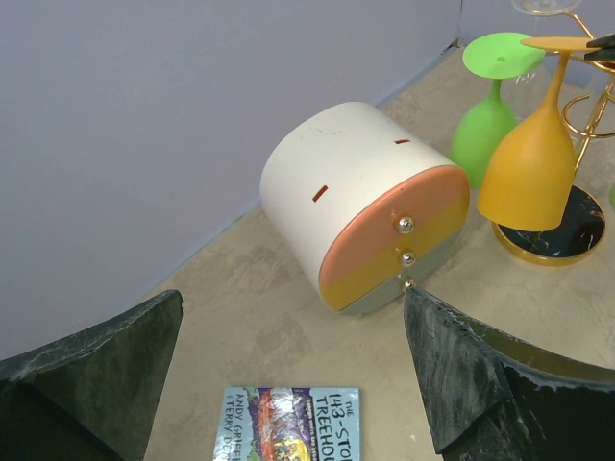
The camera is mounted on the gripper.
How far ahead along the tool axis is the book seen at [267, 423] from the TCP?
Answer: About 7.0 centimetres
left shift needed to align gripper with the book seen at [267, 423]?
Answer: Yep
